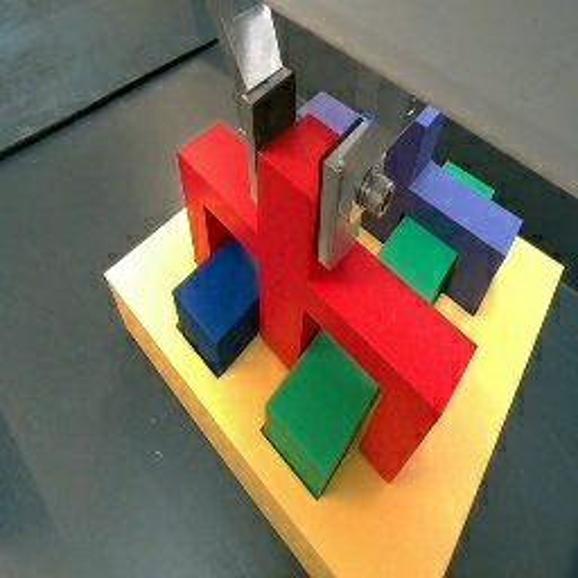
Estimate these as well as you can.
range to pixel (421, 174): 0.228 m.
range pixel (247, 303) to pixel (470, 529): 0.176 m.
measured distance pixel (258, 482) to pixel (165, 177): 0.262 m.
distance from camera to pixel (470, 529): 0.218 m.
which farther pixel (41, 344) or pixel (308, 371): Pixel (41, 344).
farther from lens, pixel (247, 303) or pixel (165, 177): Pixel (165, 177).
